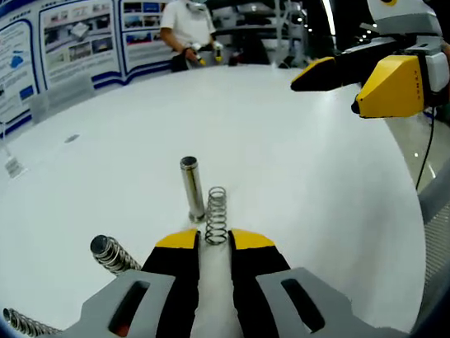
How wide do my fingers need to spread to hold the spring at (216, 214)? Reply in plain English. About 0.7 inches across.
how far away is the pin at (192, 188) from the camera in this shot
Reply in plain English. It's about 4.7 inches away.
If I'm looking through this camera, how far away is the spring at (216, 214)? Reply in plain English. Estimated at 5.4 inches.
